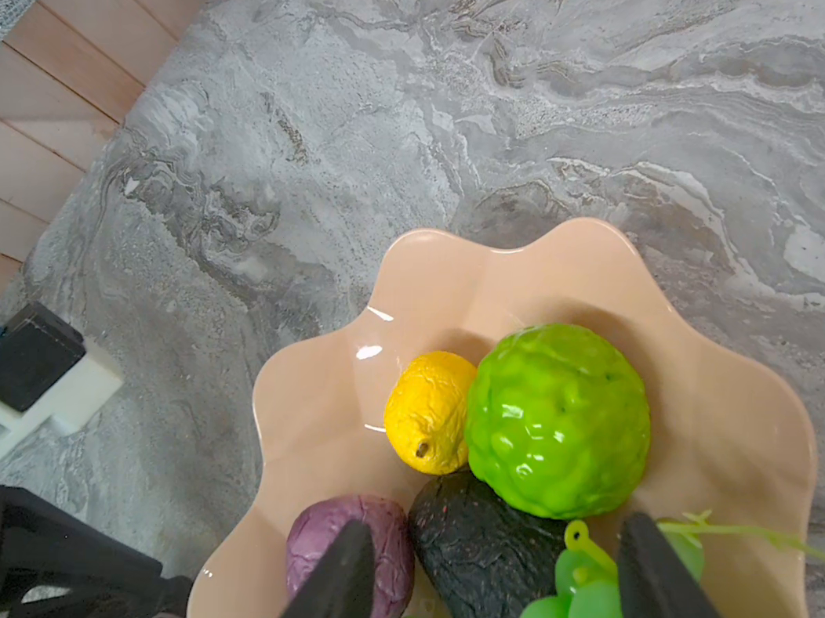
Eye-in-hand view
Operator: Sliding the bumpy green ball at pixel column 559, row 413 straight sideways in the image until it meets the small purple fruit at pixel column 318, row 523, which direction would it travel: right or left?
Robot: left
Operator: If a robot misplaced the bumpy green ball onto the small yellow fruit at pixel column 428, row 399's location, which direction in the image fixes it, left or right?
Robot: right
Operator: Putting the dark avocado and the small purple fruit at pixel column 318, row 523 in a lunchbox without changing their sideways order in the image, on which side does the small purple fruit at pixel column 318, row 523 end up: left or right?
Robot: left
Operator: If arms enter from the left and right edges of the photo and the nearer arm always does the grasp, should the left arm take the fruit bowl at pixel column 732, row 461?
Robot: no
